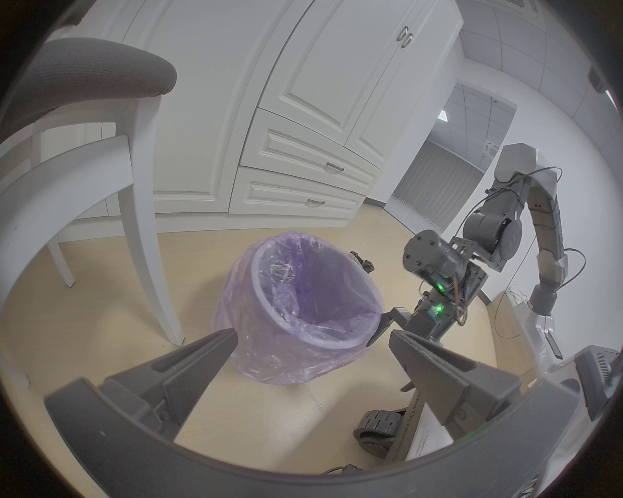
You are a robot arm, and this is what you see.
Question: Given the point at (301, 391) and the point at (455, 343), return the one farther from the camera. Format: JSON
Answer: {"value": "point at (455, 343)"}

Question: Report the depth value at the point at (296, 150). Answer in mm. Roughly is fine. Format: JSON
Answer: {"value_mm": 535}

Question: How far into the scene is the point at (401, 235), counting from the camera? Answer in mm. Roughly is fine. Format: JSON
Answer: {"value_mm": 1686}

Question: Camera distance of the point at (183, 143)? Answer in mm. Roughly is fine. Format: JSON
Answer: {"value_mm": 329}

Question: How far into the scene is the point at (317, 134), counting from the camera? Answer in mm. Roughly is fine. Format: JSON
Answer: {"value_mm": 529}

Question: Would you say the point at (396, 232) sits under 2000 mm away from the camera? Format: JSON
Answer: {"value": true}

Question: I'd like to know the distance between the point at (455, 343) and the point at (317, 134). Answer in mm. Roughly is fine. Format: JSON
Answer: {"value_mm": 1166}

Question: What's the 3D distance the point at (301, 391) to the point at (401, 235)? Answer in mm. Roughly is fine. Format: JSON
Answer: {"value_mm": 1765}

